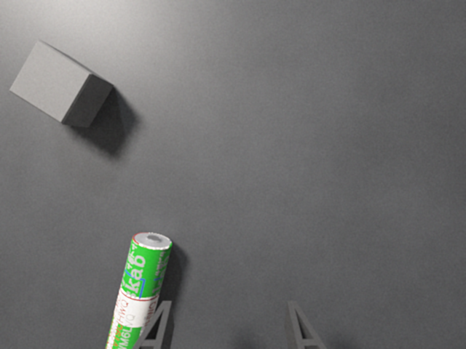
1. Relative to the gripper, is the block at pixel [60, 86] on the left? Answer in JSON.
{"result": true}
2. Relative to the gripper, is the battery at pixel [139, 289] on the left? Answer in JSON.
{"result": true}
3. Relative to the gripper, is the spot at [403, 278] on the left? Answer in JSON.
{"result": false}
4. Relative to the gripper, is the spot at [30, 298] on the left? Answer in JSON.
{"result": true}
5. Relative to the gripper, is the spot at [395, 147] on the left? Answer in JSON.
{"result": false}
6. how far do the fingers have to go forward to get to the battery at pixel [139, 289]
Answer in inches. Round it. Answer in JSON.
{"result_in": 1}
